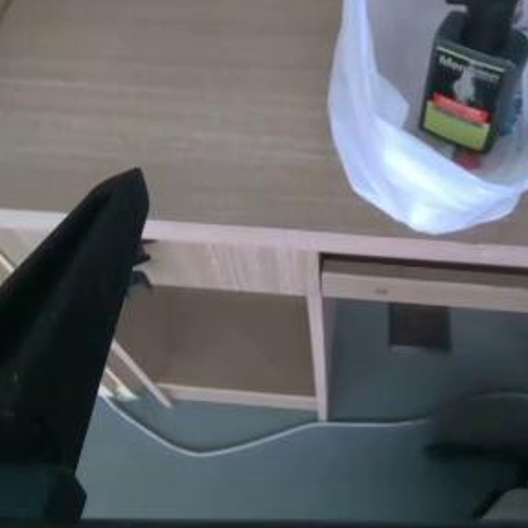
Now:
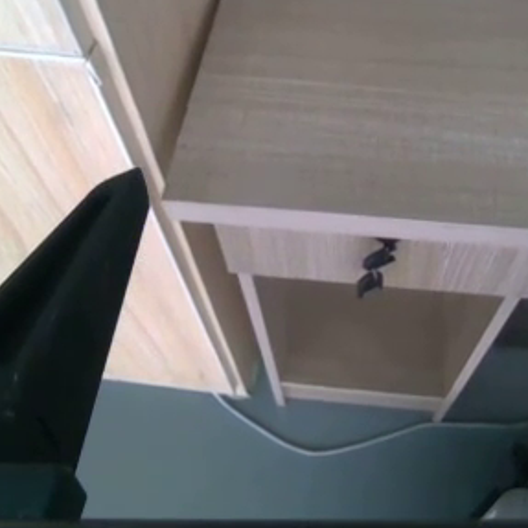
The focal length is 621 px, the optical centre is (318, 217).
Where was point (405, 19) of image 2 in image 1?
[189, 20]
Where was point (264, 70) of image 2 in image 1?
[34, 73]
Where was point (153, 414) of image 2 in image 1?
hidden
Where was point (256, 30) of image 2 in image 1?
[37, 33]
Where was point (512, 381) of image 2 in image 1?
[402, 380]
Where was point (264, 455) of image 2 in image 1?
[148, 456]
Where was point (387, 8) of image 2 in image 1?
[174, 9]
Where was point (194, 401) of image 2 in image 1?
hidden
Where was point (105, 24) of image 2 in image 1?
out of view
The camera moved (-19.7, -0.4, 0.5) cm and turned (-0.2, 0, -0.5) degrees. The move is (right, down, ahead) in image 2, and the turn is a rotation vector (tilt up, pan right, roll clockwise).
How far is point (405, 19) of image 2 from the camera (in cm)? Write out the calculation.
In image 1: (189, 20)
Lens distortion: small
Corrected for the turn = (189, 20) rotated by (0.2, 0, 0.5) degrees = (191, 16)
Disparity in x = 191 - 405 = -214 px
Pixels from centre = 191 - 318 = -127 px
Depth = (focal length * move right - pixels from centre * move ahead) / disparity = (621 * (-19.7) - (-127) * 0.5) / (-214) = (-12233.7 - (-63.5)) / (-214) = -12170.2 / (-214) = 56.9 cm
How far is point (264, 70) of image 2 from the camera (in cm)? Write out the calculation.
In image 1: (34, 73)
Lens distortion: small
Corrected for the turn = (34, 73) rotated by (0.2, 0, 0.5) degrees = (35, 68)
Disparity in x = 35 - 264 = -229 px
Pixels from centre = 35 - 318 = -283 px
Depth = (focal length * move right - pixels from centre * move ahead) / disparity = (621 * (-19.7) - (-283) * 0.5) / (-229) = (-12233.7 - (-141.5)) / (-229) = -12092.2 / (-229) = 52.8 cm
